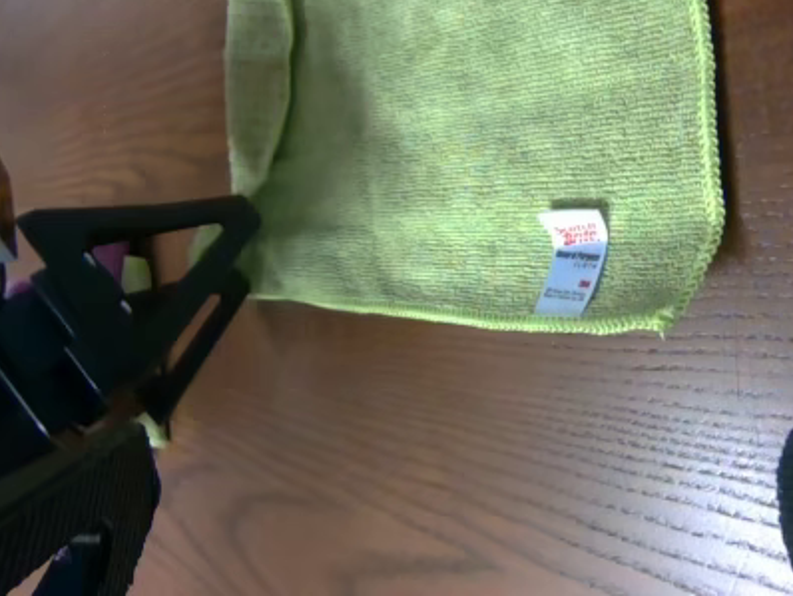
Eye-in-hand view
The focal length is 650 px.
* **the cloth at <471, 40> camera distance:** 23.8 cm
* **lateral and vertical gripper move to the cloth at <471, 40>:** right: 0.4 cm and up: 3.7 cm
